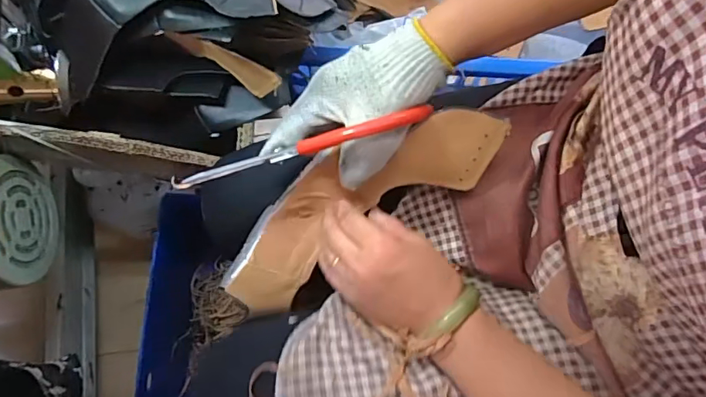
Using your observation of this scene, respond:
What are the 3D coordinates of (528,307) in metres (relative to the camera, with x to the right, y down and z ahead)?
(0.140, 0.087, 0.398)

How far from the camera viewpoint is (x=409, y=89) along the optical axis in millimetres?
340

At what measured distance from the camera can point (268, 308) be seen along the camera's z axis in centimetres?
45.5

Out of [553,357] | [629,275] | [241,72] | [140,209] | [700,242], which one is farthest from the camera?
[140,209]

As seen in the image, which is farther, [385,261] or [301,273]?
[301,273]

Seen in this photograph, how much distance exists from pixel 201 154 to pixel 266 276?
0.507 feet

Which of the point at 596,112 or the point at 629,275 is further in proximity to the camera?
the point at 596,112

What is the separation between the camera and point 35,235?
54.6 centimetres

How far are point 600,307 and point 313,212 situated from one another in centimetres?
23.3

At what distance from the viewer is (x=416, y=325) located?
1.153 feet

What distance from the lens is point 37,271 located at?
1.744ft

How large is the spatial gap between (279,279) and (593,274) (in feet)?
0.825

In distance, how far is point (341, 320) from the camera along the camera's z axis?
1.261 ft

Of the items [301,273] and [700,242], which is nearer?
[700,242]

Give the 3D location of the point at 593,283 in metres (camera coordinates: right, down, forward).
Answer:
(0.167, 0.059, 0.345)

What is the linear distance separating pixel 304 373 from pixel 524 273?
18.6cm

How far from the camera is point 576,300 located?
1.162 ft

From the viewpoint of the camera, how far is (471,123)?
1.156 feet

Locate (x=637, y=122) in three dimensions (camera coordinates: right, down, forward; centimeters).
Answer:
(15.2, -4.1, 26.5)

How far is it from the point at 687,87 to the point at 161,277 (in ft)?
2.552

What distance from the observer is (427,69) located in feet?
1.116

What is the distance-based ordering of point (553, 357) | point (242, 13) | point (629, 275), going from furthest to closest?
1. point (242, 13)
2. point (553, 357)
3. point (629, 275)

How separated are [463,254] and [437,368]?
102 millimetres
